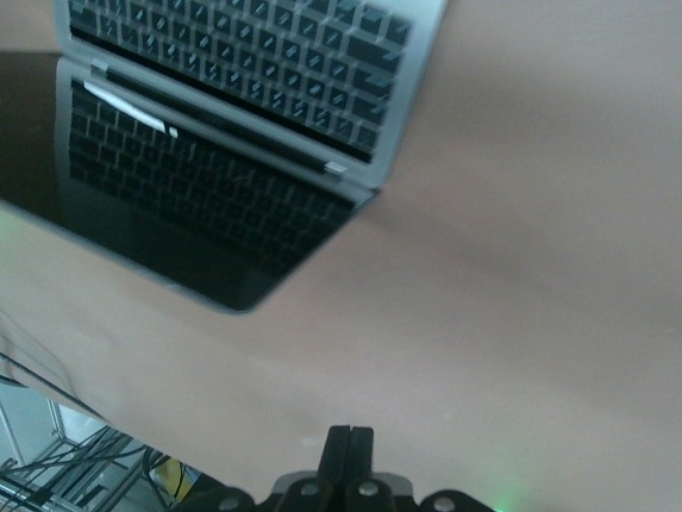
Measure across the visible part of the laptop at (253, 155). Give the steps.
Physical span ≈ 21.9 cm
Edge pixels: (56, 155), (394, 155)
Apparent span = 394 - 56 = 338 px
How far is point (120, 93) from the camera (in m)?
0.384
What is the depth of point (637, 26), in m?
0.268
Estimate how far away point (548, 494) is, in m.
0.504
